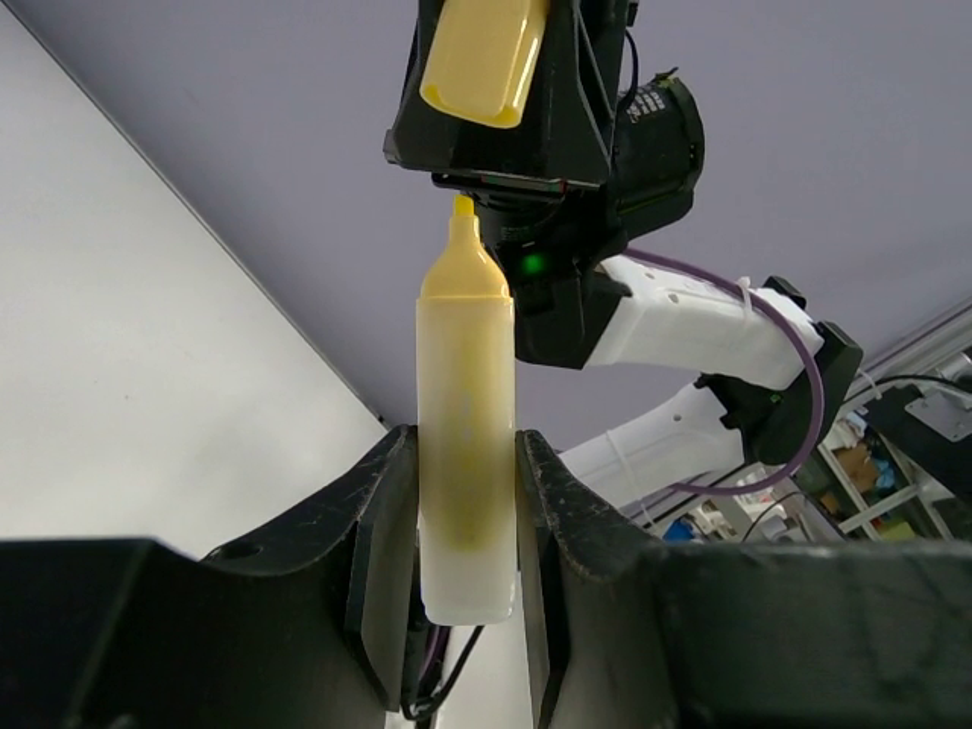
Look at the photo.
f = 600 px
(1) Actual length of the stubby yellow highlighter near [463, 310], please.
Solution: Roughly 10.6 centimetres
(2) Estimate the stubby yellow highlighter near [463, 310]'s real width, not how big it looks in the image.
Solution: Roughly 2.3 centimetres
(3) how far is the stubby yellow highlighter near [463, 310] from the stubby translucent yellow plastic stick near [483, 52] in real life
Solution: Roughly 5.6 centimetres
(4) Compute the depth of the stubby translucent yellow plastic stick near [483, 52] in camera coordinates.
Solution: Roughly 12.9 centimetres
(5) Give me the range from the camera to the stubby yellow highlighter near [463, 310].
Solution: Roughly 13.6 centimetres
